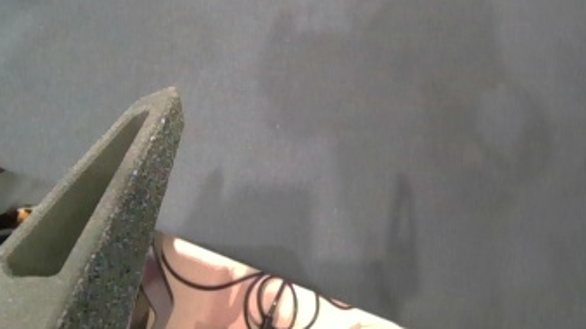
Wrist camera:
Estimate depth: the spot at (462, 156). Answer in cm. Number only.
31.3
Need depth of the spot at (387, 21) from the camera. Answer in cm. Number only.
30.9
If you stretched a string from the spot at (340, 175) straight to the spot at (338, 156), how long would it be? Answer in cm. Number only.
1.0
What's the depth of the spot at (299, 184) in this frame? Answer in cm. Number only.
30.8
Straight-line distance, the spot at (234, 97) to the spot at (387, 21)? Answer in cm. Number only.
9.5
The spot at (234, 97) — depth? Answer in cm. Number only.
30.5
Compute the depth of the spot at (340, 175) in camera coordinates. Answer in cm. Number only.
30.9
